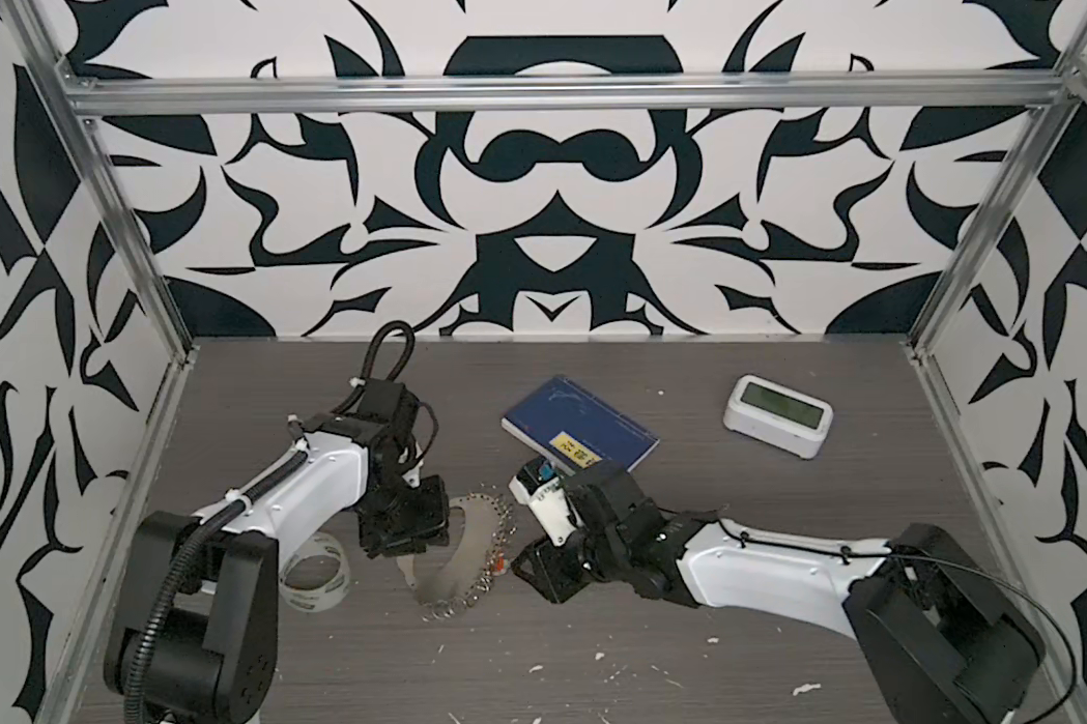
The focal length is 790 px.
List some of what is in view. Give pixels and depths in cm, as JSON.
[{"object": "white digital clock", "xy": [798, 423], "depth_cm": 107.2}]
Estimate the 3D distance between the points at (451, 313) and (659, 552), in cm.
66.0
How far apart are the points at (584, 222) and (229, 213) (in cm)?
49.6
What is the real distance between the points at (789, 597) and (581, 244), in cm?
67.8
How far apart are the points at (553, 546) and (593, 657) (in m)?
0.170
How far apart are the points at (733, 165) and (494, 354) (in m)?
0.447
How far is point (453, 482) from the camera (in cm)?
86.7
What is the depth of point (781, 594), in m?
0.595
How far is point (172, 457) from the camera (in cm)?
111.2
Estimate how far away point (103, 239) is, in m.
1.071
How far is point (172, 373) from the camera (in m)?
1.252
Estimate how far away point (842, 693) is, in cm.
88.1
